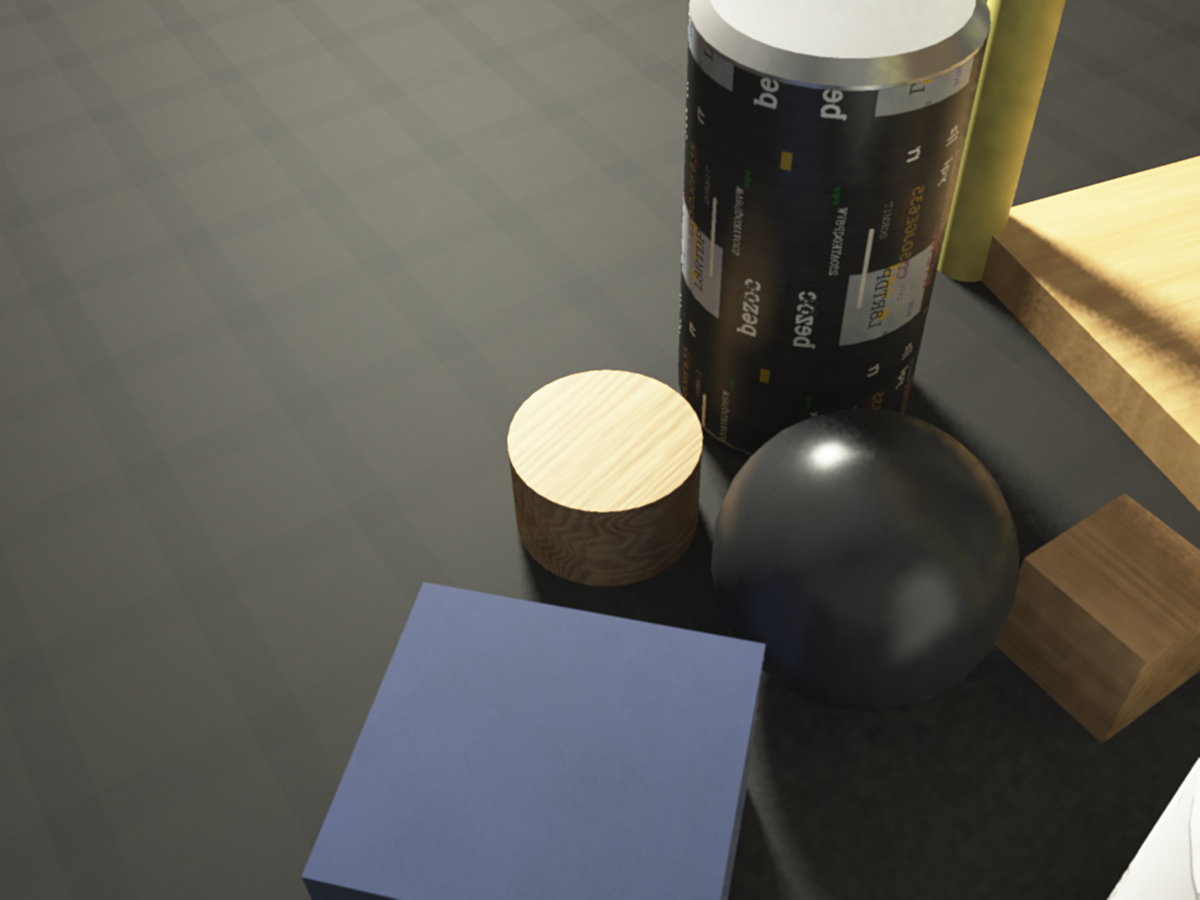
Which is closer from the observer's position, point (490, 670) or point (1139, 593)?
point (490, 670)

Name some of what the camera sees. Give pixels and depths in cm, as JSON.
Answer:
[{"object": "cylinder", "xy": [606, 476], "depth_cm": 30.3}, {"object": "ball", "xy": [866, 559], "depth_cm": 24.6}]

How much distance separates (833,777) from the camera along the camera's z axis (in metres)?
0.28

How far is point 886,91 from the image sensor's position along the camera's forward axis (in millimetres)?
257

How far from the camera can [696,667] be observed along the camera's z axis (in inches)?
9.23

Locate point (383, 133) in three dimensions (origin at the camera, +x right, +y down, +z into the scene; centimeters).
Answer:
(-8.0, -11.6, 46.1)

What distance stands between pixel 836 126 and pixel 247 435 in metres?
0.19

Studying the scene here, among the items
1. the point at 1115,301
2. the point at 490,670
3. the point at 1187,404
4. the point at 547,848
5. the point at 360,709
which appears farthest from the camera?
the point at 1115,301

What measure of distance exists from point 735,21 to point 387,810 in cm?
17.4

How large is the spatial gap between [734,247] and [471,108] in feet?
0.68

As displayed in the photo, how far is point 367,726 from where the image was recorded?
0.747 ft

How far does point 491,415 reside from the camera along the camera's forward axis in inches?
14.16

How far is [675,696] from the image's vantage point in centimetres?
23.0

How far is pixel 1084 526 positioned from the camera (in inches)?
11.18

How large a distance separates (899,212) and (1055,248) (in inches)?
4.70

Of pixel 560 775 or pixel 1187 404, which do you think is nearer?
pixel 560 775

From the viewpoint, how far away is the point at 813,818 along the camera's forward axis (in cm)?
27.3

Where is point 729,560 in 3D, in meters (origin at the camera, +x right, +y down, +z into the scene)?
(0.028, 0.024, 0.266)
